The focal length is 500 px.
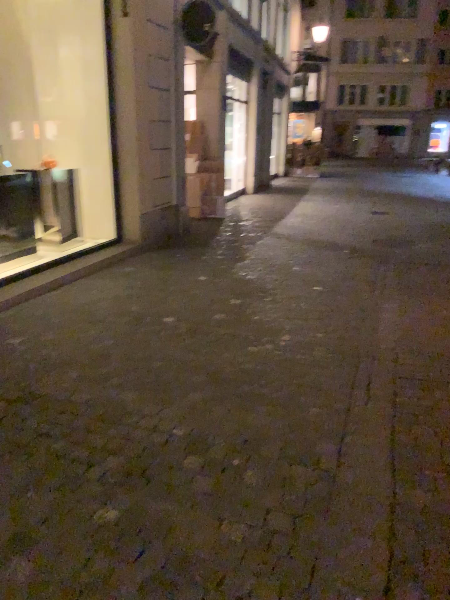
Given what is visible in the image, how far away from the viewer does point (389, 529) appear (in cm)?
189

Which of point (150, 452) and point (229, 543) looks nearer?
point (229, 543)

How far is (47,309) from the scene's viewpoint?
403cm

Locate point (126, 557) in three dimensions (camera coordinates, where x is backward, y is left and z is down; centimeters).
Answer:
(-172, 34, 92)

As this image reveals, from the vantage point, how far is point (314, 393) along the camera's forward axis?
290 cm

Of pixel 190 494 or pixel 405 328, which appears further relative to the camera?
pixel 405 328

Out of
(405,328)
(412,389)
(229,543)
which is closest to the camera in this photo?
(229,543)

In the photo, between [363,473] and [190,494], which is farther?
[363,473]

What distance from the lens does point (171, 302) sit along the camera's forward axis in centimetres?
434

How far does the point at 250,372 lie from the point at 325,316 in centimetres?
126

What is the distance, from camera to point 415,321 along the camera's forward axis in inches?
164

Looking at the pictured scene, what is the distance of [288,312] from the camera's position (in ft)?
13.9

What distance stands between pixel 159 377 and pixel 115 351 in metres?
0.48

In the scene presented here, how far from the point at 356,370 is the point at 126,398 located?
147cm

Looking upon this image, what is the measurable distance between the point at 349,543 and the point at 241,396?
1132mm

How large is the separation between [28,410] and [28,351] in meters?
0.76

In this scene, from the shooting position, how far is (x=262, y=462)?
7.45 feet

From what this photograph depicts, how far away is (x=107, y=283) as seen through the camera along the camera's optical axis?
4773 mm

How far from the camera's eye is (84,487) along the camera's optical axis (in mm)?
2047

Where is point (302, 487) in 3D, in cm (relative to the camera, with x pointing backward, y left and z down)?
(-212, -33, 83)

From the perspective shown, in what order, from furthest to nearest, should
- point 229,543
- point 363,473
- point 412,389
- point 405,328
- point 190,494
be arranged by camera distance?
point 405,328 → point 412,389 → point 363,473 → point 190,494 → point 229,543

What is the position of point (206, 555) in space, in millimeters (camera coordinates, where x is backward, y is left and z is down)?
(-1748, 63, 921)

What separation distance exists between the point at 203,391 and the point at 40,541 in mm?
1273
